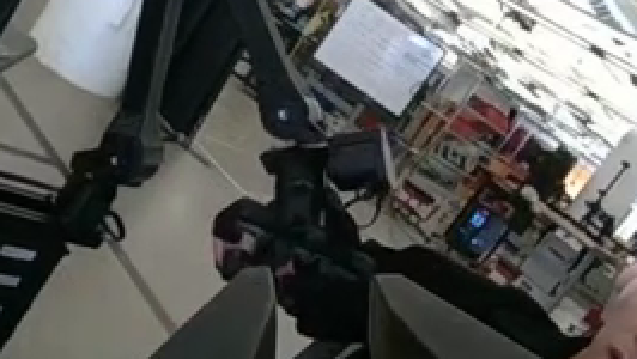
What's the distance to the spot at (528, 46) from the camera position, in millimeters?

approx. 4348mm

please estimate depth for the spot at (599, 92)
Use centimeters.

approx. 431.2cm

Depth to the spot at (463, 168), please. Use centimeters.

approx. 417.2cm

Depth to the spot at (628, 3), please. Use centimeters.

approx. 420.7cm

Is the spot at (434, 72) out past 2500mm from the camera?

yes

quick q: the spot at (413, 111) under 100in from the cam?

no

